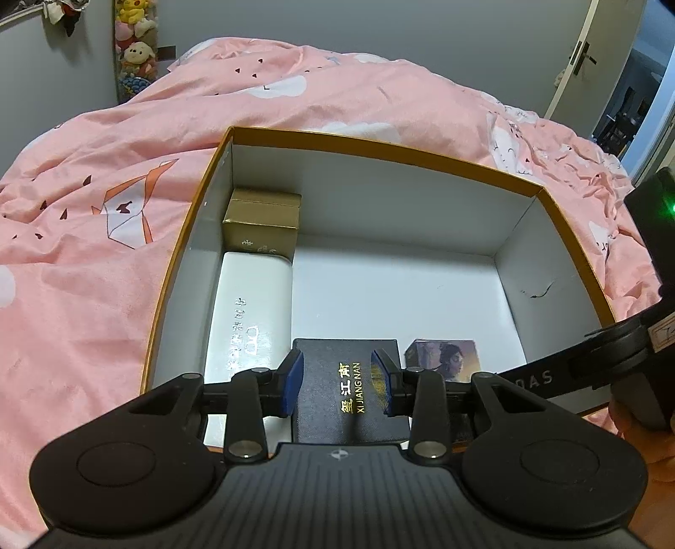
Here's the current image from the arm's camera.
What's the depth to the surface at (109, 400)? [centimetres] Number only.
15.7

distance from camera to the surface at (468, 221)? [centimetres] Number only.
29.8

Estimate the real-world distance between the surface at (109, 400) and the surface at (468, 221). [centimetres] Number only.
34.8

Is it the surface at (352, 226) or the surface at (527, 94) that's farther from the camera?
surface at (527, 94)

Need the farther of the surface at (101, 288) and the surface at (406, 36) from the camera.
surface at (406, 36)

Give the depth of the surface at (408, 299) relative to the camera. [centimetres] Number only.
28.9

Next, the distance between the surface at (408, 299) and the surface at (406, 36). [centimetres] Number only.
175.4

